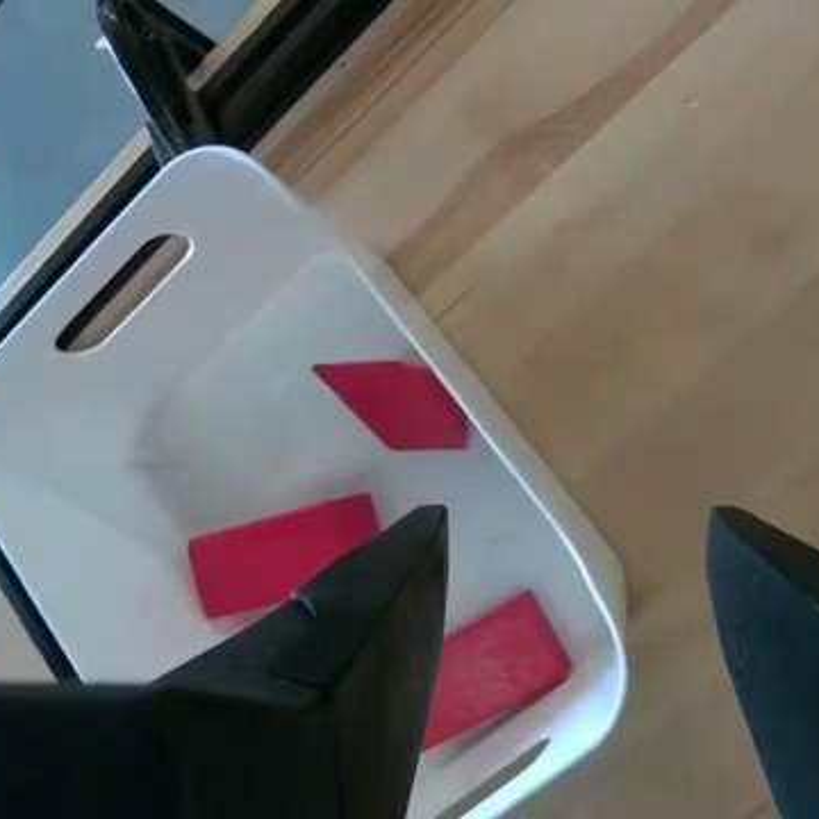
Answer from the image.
The white tray near (160, 435) lies roughly 25.1cm from the fingertips.
The fingertips would draw level with the red block near (503, 660) after a forward move of 11.4cm.
Aligning the claw with the red block near (503, 660) in the gripper's own frame takes 1.7cm left and 11.1cm down.
